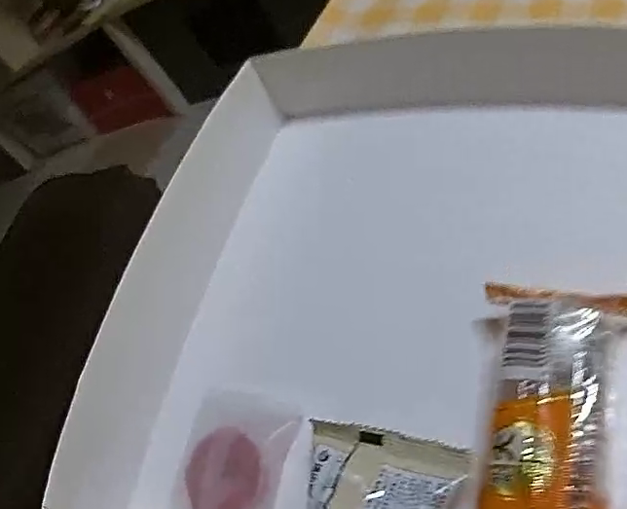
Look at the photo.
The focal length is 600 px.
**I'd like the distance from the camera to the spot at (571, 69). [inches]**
Approximately 10.7 inches.

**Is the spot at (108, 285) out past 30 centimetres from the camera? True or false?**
True.

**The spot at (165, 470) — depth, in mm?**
It's 274 millimetres away.

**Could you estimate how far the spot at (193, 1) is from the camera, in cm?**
It's 91.9 centimetres away.

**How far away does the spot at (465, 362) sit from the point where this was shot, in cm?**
I'd estimate 23.1 centimetres.

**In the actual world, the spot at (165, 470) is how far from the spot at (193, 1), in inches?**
My estimate is 33.1 inches.

